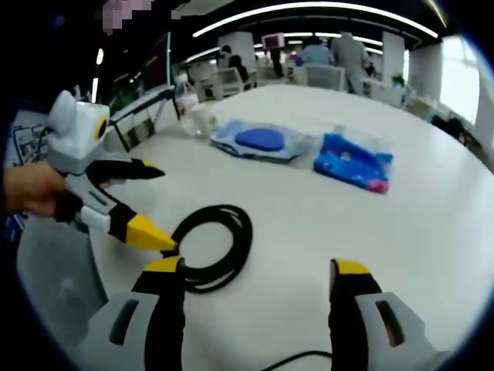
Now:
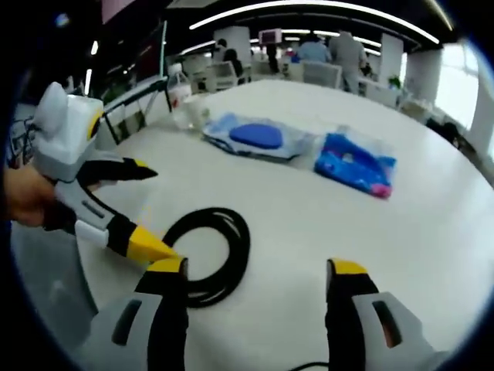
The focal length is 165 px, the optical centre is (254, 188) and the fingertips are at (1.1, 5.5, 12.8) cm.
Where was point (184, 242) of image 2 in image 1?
[191, 236]
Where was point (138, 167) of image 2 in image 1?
[145, 167]
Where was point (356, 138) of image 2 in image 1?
[353, 137]
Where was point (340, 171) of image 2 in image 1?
[338, 169]
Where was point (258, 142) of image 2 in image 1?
[261, 145]
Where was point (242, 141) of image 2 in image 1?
[247, 145]
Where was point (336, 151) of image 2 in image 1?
[334, 150]
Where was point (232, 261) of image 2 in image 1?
[235, 251]
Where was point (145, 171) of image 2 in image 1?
[152, 171]
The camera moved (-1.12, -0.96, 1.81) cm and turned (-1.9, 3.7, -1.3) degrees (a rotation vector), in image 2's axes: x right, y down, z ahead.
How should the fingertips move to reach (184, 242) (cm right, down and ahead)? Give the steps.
Match in image 1: (191, 236)
Lens distortion: too large to triangulate
Depth ≈ 16.6 cm
Right of the camera ≈ -7.9 cm
Down from the camera ≈ 6.0 cm
From the fingertips = (right, down, depth) − fingertips = (-7.9, 6.0, 16.6) − (1.1, 5.5, 12.8) = (-9.0, 0.5, 3.8) cm
Between the fingers? no
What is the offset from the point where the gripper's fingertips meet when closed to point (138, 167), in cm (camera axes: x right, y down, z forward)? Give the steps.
Match in image 1: (145, 167)
Lens distortion: too large to triangulate
Depth ≈ 19.1 cm
Right of the camera ≈ -16.5 cm
Down from the camera ≈ -3.1 cm
From the fingertips = (right, down, depth) − fingertips = (-16.5, -3.1, 19.1) − (1.1, 5.5, 12.8) = (-17.6, -8.6, 6.3) cm
Between the fingers? no
